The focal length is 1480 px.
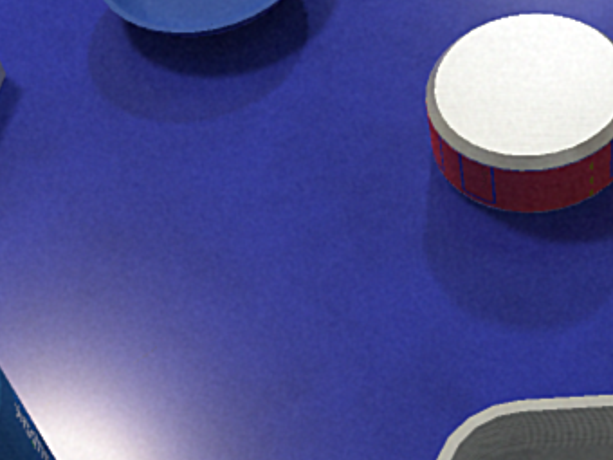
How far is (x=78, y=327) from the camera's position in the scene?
601 millimetres

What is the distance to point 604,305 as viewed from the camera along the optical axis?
567 millimetres

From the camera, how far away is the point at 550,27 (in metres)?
0.614

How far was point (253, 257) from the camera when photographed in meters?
0.609

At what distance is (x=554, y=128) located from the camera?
580 millimetres
